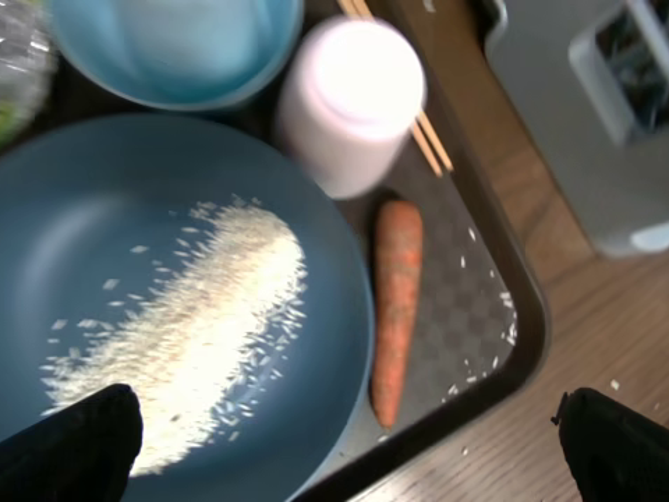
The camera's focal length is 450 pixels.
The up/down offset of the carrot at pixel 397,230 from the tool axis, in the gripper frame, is 2.8 centimetres down.
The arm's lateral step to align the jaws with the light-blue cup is 9.4 centimetres left.
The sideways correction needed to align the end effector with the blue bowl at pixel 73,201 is 14.3 centimetres left.
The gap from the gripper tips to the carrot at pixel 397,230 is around 16.4 centimetres.
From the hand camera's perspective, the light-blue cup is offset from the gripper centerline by 6.0 centimetres up.
